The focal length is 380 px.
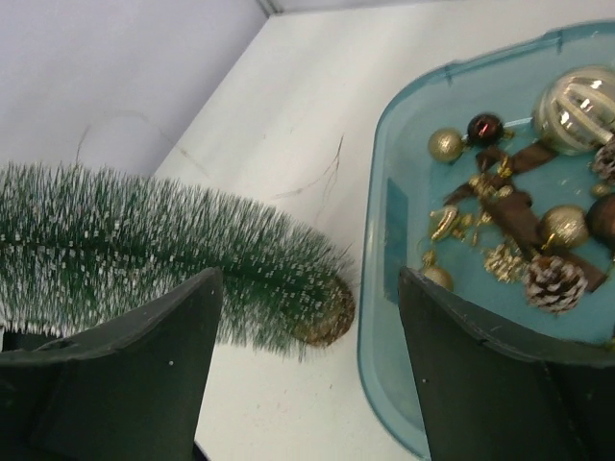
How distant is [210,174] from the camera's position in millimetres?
668

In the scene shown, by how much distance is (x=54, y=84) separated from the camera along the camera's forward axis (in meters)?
0.649

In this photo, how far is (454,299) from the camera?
0.349ft

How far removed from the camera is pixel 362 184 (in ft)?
1.576

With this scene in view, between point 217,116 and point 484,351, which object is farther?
point 217,116

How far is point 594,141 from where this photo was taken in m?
0.322

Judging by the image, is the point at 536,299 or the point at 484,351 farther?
the point at 536,299

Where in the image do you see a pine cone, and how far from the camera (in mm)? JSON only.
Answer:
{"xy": [555, 283], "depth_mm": 283}

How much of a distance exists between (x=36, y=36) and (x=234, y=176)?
398mm

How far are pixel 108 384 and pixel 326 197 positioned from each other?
1.460ft

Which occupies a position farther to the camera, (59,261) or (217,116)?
(217,116)

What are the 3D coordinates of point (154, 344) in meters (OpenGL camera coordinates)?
(-0.037, -0.026, -0.087)

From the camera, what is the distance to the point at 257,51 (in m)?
0.806

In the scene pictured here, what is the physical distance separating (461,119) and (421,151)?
54 millimetres

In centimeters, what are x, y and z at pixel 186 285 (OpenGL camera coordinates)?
(-4.0, -1.7, -12.0)

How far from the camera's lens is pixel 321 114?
1.937 feet

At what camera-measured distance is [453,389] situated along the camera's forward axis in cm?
9.2

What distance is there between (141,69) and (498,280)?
73.6 centimetres
